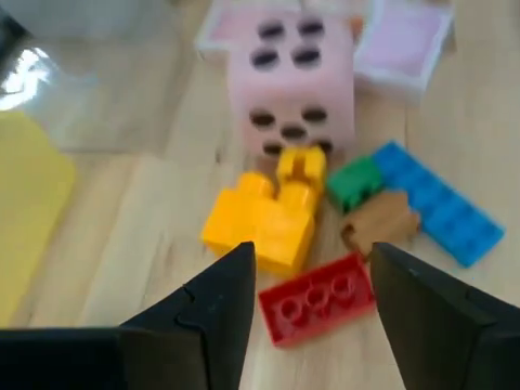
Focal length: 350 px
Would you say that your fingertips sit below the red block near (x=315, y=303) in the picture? No.
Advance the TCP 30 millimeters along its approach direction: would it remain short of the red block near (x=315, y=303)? Yes.
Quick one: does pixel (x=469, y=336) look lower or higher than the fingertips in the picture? Lower.
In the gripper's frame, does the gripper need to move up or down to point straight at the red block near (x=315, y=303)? Down.
